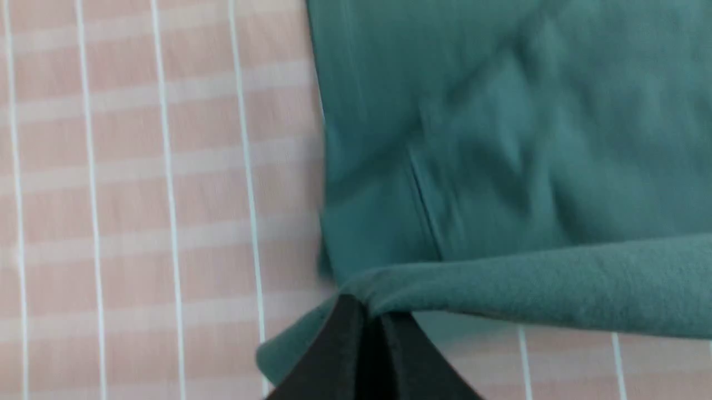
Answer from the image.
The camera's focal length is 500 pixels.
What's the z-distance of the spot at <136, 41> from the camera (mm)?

Roughly 316 mm from the viewpoint.

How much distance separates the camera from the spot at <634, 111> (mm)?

Somewhere near 271 mm.

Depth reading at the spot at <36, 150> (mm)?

Close to 316 mm.

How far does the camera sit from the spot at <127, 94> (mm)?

Roughly 314 mm from the viewpoint.

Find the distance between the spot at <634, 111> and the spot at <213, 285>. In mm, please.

Roughly 255 mm in a straight line.

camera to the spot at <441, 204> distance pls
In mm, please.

Roughly 280 mm.

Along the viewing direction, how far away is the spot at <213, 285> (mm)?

Close to 298 mm.

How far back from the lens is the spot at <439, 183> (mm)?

It's about 282 mm away.

